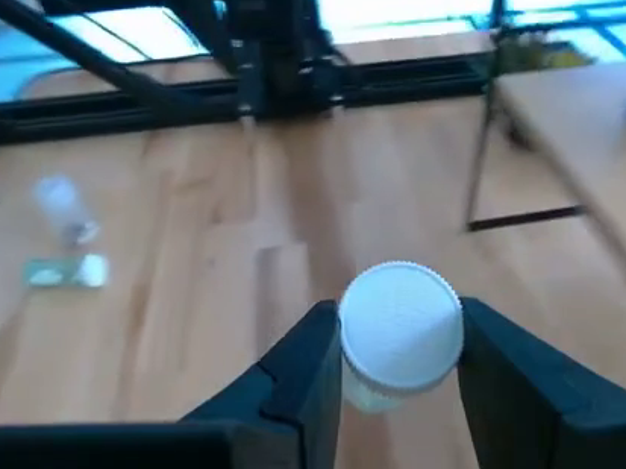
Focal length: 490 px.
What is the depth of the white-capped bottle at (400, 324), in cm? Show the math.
True size ~ 2.8 cm
Edge pixels: (396, 261), (406, 397)
Size in pixels = sqrt((406 - 396)**2 + (397 - 261)**2) = 136 px
Distance from the camera = focal length * true size / size in pixels = 490 * 2.8 / 136 = 10.1 cm
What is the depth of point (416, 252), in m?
0.431
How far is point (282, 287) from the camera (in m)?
0.408
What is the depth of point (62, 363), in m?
0.363
